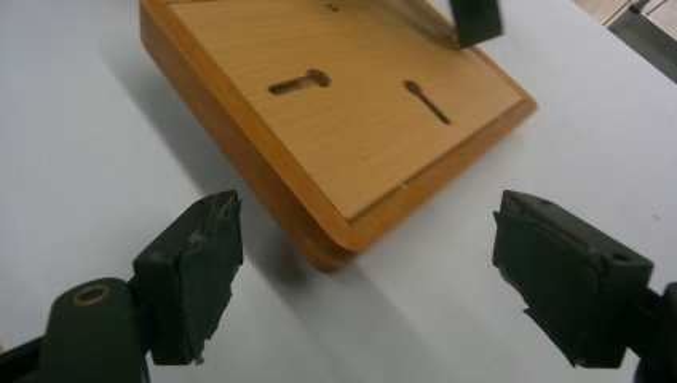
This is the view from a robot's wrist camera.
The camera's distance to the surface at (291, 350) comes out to 117 mm.
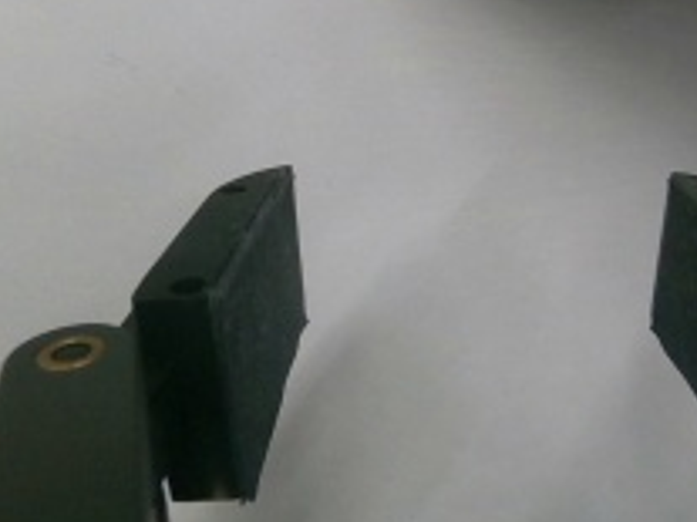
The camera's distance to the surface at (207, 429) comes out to 79 mm.
